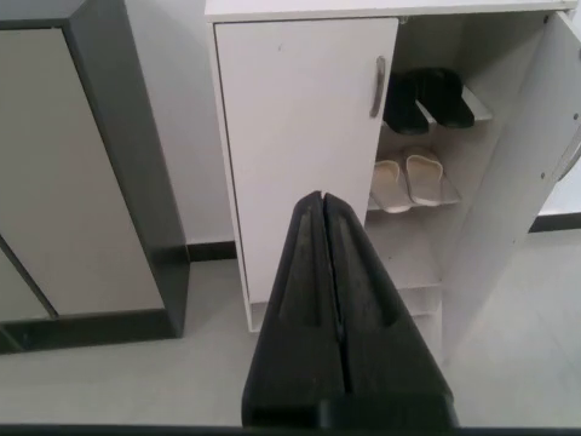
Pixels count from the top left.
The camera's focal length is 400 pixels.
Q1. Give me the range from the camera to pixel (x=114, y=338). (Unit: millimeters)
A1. 950 mm.

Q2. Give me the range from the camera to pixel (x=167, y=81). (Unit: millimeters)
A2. 816 mm.

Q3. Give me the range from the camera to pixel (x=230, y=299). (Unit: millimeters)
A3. 1064 mm.

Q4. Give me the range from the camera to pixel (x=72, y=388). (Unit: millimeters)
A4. 899 mm.

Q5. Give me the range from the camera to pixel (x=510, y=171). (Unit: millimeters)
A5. 668 mm.

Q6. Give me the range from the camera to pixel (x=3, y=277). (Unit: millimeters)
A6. 768 mm.

